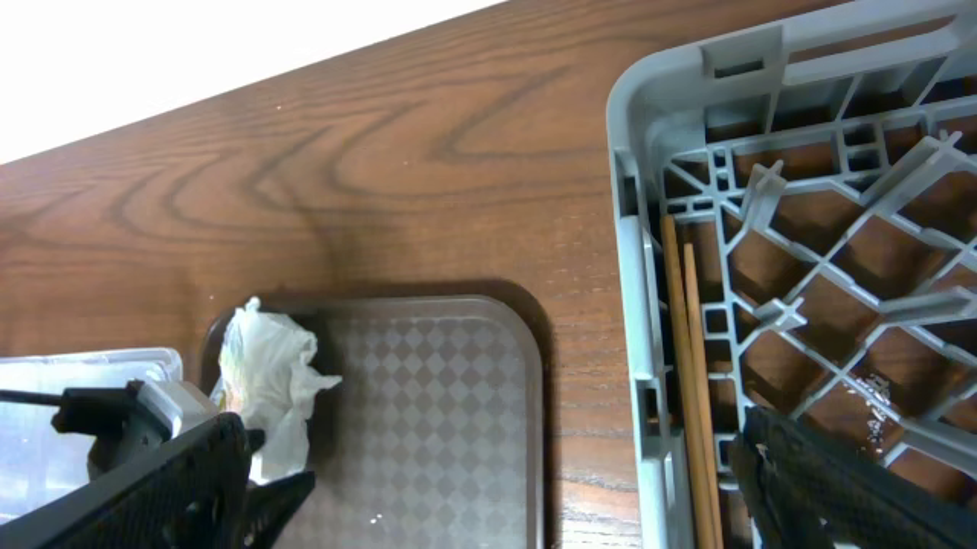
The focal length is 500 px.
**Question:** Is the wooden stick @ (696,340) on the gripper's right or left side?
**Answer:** right

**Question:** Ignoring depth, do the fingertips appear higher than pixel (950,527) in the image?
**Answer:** yes

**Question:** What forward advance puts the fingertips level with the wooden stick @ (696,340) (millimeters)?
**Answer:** 150 mm

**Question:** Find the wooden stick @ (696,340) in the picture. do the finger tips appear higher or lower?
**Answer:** lower

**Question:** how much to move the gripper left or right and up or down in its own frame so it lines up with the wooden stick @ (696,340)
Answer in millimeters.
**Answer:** 111 mm right, 69 mm down

